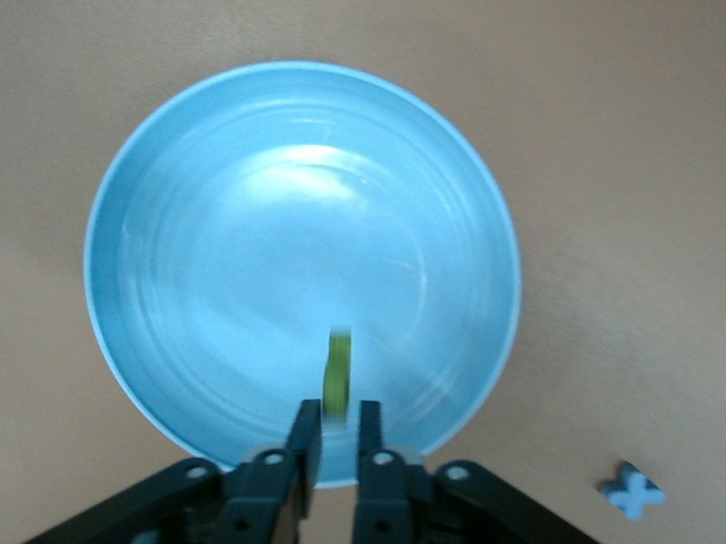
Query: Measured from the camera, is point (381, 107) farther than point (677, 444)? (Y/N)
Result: N
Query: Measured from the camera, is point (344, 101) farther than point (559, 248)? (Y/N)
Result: N
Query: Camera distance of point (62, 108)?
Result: 20.8 centimetres
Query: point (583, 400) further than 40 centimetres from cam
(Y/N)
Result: N
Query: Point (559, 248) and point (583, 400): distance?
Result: 8.6 centimetres
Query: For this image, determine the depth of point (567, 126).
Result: 20.6 centimetres
